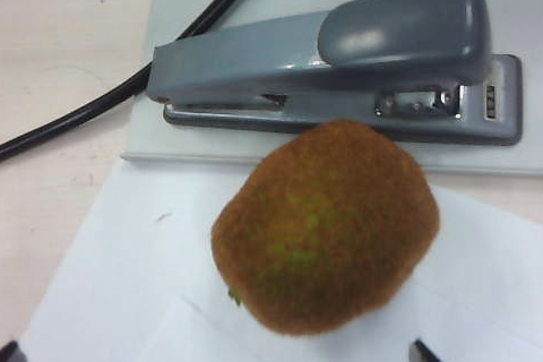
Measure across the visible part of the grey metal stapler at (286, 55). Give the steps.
Actual size: about 13.3 cm
Endpoints: (155, 50), (519, 64)
Size in the image = sqrt((519 - 155)^2 + (64 - 50)^2) = 364 px
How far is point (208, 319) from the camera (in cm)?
19.3
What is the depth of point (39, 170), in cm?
23.2
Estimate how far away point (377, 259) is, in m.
0.141
